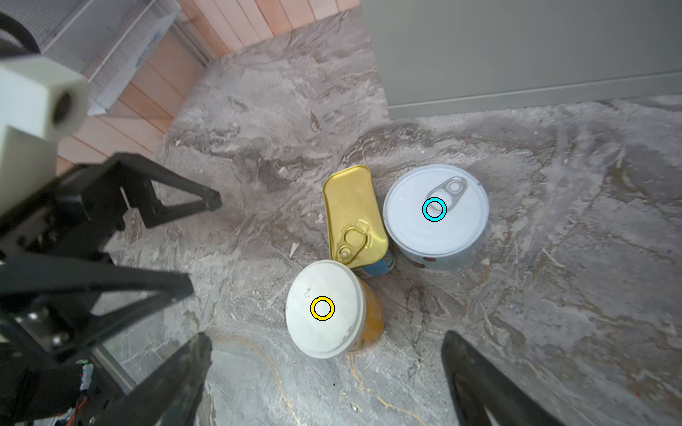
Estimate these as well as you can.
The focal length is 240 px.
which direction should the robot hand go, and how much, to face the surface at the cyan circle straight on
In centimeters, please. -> Correction is 8.8 centimetres to the right and 0.3 centimetres up.
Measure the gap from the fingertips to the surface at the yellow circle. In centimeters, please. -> Roughly 8.6 centimetres.
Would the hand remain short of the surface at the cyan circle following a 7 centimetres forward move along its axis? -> Yes
